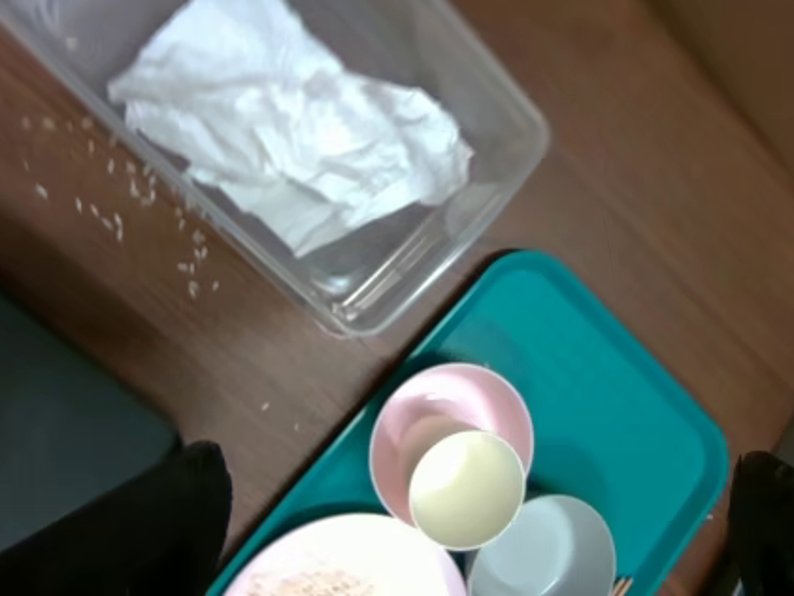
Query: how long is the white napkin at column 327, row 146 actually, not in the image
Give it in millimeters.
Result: 179
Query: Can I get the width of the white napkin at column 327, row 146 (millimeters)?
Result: 114
